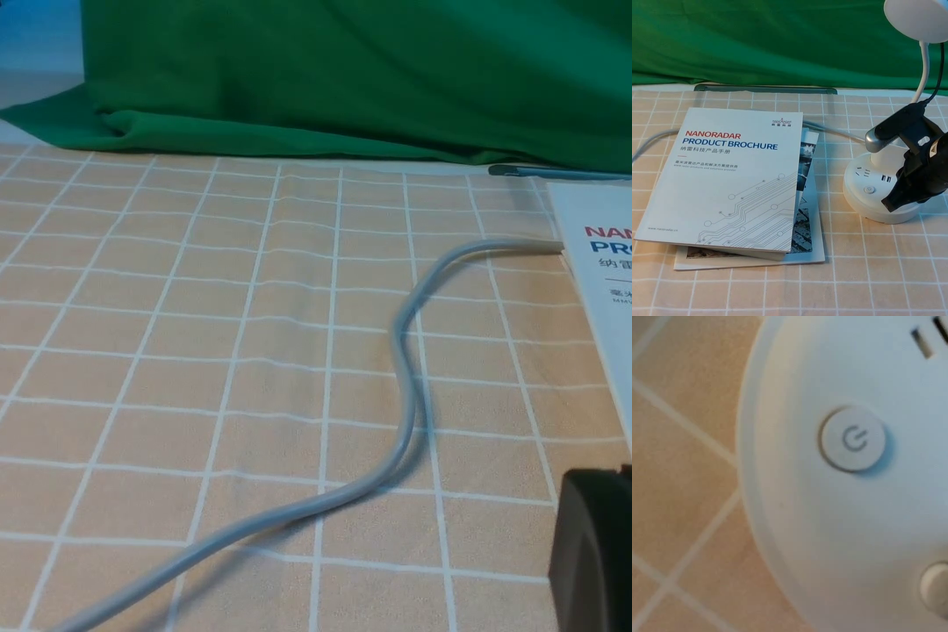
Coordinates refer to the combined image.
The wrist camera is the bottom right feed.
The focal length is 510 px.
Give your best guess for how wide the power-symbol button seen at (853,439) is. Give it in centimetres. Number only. 1.5
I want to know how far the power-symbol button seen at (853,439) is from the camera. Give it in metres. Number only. 0.114
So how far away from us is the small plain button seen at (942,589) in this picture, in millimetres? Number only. 116
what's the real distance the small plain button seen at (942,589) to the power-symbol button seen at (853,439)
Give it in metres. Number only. 0.039
